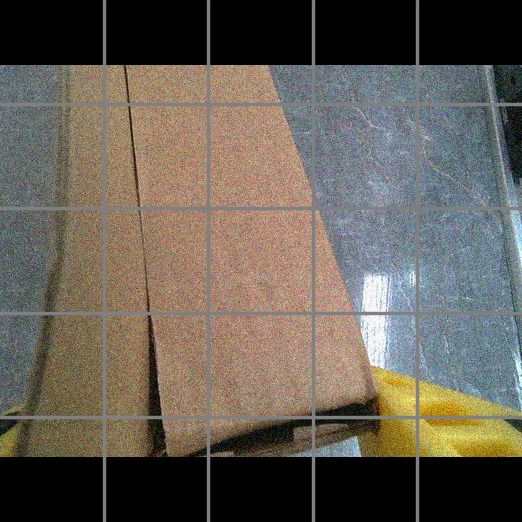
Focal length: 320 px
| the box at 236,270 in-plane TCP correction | 0.006 m left, 0.035 m up |
